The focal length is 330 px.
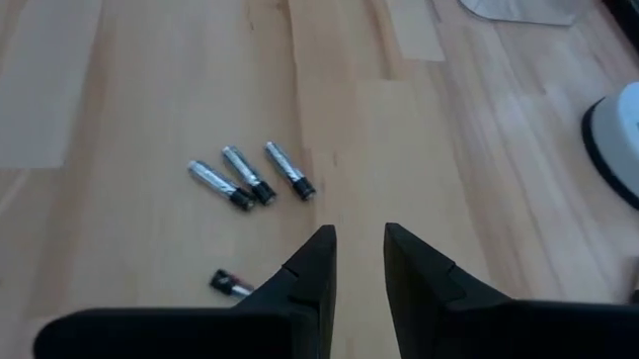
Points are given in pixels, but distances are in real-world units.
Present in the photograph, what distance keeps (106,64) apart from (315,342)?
0.236m

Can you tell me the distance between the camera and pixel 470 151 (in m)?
0.248

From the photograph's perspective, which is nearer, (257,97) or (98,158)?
(98,158)

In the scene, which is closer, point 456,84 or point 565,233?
point 565,233

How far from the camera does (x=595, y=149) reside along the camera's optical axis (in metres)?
0.267

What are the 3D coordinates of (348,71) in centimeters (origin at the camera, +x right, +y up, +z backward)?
(2.3, 8.5, -25.8)

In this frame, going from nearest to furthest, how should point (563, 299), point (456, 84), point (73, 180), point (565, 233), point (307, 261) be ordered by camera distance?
point (307, 261) < point (73, 180) < point (563, 299) < point (565, 233) < point (456, 84)

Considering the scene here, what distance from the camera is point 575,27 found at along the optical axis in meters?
0.355

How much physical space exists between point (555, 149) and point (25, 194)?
363 mm

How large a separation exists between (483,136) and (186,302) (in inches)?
9.33

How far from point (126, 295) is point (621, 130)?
356 millimetres

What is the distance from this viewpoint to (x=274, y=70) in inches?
9.60

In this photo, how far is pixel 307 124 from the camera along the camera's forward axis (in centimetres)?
22.8

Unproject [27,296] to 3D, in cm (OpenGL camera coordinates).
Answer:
(-13.7, -5.5, -15.4)

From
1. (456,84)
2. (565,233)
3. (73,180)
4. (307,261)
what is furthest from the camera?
(456,84)

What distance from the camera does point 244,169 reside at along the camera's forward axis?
197 millimetres

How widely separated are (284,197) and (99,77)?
144 mm

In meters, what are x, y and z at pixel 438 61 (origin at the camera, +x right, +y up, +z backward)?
(0.104, 0.103, -0.285)

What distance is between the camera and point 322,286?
67 mm

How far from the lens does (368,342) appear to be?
175mm

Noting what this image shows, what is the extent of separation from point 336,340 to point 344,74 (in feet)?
0.613

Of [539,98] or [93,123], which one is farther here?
[539,98]

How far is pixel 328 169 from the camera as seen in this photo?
21.6 centimetres
